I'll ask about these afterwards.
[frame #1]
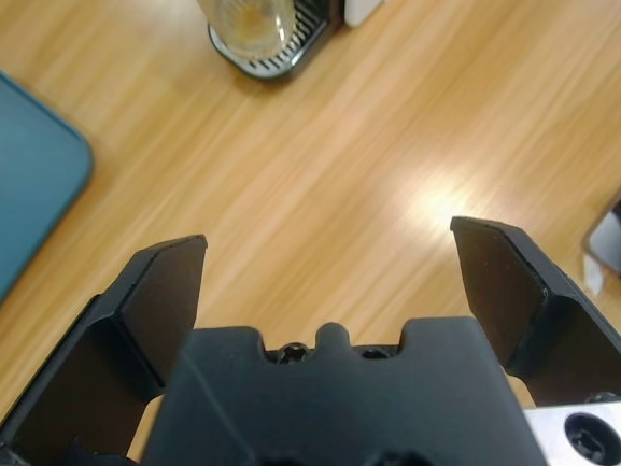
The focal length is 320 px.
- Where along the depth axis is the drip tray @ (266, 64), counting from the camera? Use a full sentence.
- From where the picture was taken, the drip tray @ (266, 64) is about 27.0 cm away.
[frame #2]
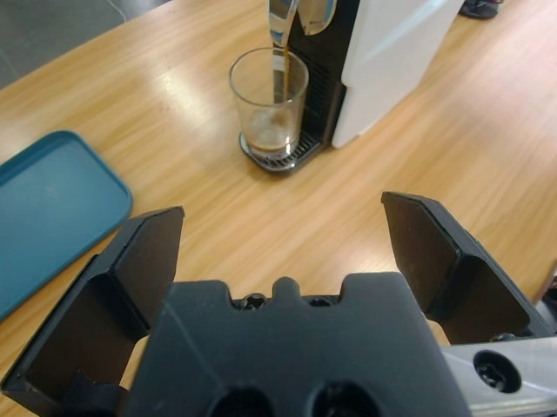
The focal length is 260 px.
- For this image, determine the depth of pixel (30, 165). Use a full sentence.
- From the viewpoint of this photo, pixel (30, 165) is 30.9 cm away.
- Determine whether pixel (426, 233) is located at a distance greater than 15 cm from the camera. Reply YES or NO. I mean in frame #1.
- YES
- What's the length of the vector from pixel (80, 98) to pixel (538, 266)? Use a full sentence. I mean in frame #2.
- The estimated distance from pixel (538, 266) to pixel (80, 98) is 60.8 cm.
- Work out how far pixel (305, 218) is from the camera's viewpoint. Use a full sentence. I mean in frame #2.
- Pixel (305, 218) is at a depth of 29.5 cm.
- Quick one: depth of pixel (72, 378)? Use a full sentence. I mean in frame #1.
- The z-distance from the camera to pixel (72, 378) is 6.6 cm.
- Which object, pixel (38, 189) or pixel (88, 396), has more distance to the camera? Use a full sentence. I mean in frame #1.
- Of pixel (38, 189) and pixel (88, 396), the one sitting further away is pixel (38, 189).
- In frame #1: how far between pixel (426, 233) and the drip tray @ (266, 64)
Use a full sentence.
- The estimated distance from the drip tray @ (266, 64) to pixel (426, 233) is 19.1 cm.
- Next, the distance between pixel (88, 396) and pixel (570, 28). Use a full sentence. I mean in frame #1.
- A string stretched from pixel (88, 396) to pixel (570, 28) would measure 41.7 cm.
